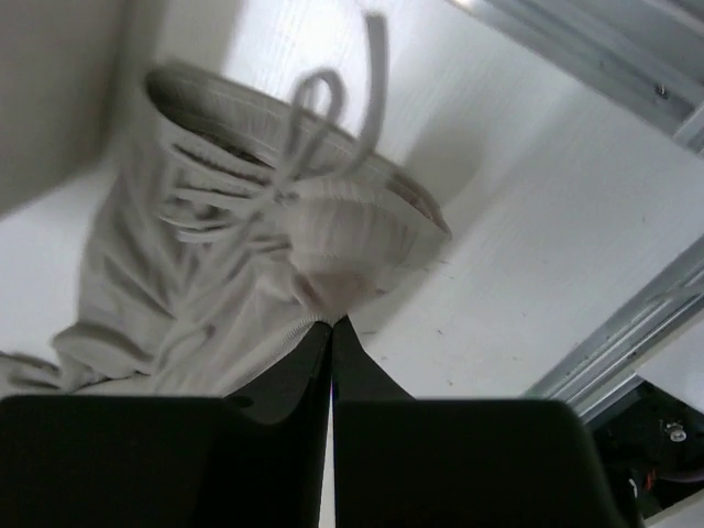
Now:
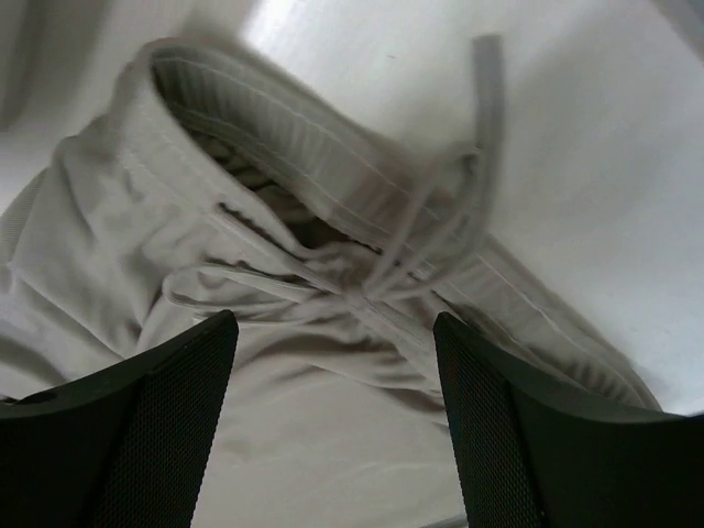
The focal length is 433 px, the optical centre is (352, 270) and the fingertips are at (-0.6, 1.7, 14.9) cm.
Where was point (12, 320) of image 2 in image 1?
[99, 302]
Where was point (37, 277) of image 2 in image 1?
[114, 250]
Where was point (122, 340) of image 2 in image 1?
[169, 302]
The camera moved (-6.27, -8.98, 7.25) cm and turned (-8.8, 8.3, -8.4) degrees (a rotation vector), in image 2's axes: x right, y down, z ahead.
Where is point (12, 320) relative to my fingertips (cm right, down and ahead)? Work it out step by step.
Same point in image 1: (99, 302)
Lens distortion: small
With the camera's turn undone = (99, 302) rotated by (8.8, -8.3, 8.4) degrees = (7, 189)
Disparity in y = 189 - 320 = -131 px
Pixels from centre = 189 - 270 = -81 px
Depth = (focal length · move down - pixels from centre · move ahead) / disparity = (433 · (-8.98) - (-81) · 7.25) / (-131) = (-3888.34 - (-587.25)) / (-131) = -3301.09 / (-131) = 25.2 cm
Right of the camera ≈ -20.1 cm
Down from the camera ≈ 3.0 cm
From the fingertips = (right, down, depth) - fingertips = (-20.1, 3.0, 25.2) - (-0.6, 1.7, 14.9) = (-19.5, 1.3, 10.3) cm
Between the fingers? no
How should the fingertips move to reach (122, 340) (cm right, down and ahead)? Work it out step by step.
Same point in image 1: (169, 302)
Lens distortion: small
With the camera's turn undone = (169, 302) rotated by (8.8, -8.3, 8.4) degrees = (91, 201)
Disparity in y = 201 - 340 = -139 px
Pixels from centre = 201 - 270 = -69 px
Depth = (focal length · move down - pixels from centre · move ahead) / disparity = (433 · (-8.98) - (-69) · 7.25) / (-139) = (-3888.34 - (-500.25)) / (-139) = -3388.09 / (-139) = 24.4 cm
Right of the camera = (x - centre x) · depth / focal length = (122 - 352) · 24.4 / 433 = -13.0 cm
Down from the camera = (y - centre y) · depth / focal length = (340 - 270) · 24.4 / 433 = 3.9 cm
From the fingertips = (right, down, depth) - fingertips = (-13.0, 3.9, 24.4) - (-0.6, 1.7, 14.9) = (-12.4, 2.2, 9.5) cm
Between the fingers? no
